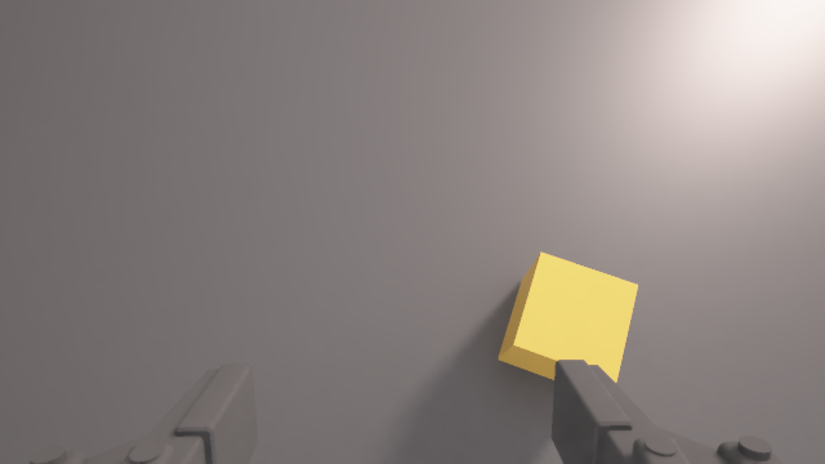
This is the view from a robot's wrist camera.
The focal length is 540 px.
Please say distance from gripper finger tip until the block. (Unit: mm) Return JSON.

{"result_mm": 122}

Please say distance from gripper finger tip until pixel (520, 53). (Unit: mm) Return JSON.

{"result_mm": 259}

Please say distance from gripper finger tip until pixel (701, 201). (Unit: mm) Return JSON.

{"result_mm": 237}

